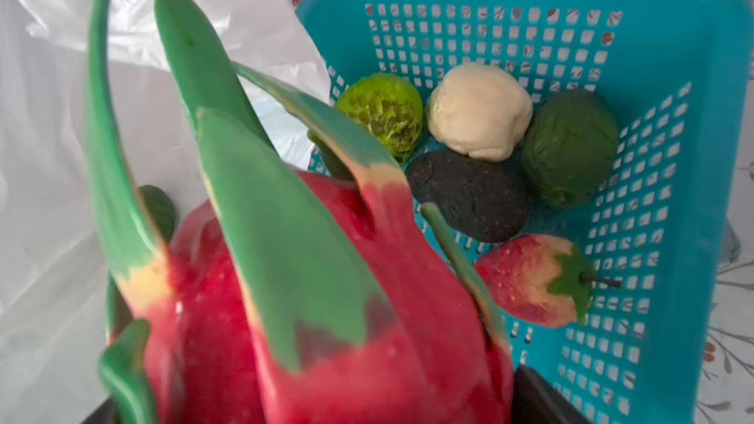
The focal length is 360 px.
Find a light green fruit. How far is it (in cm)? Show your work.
Location: (382, 104)
Opposite edges: (357, 81), (420, 136)
Size in pixels = sqrt((420 - 357)^2 + (136 - 81)^2) = 84 px
Real size ≈ 6.4 cm
Distance from the camera = focal length * real size / size in pixels = 360 * 6.4 / 84 = 27.4 cm
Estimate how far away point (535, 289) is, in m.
0.207
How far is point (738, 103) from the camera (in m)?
0.158
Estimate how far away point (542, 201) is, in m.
0.259
